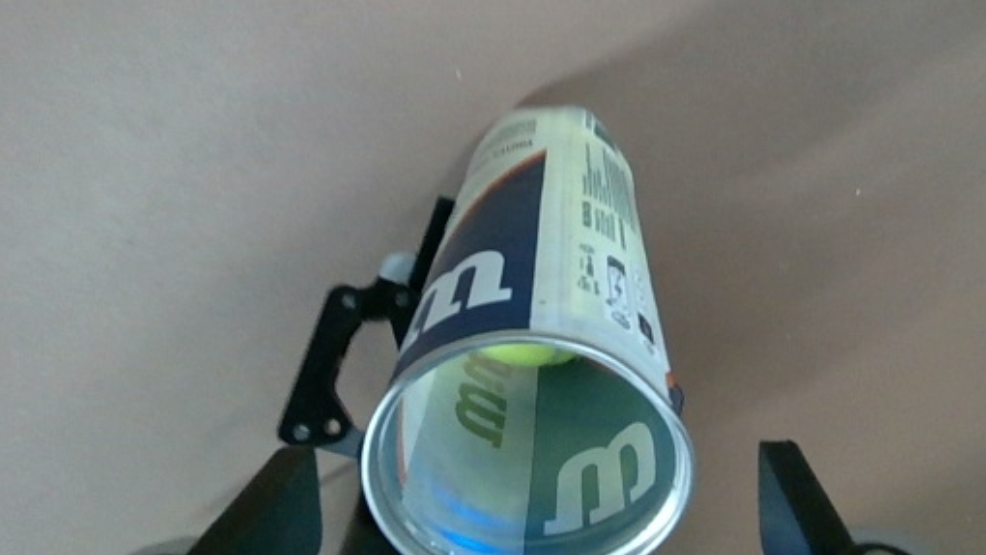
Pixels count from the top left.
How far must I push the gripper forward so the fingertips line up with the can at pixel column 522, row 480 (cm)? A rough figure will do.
5
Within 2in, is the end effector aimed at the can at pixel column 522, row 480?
yes
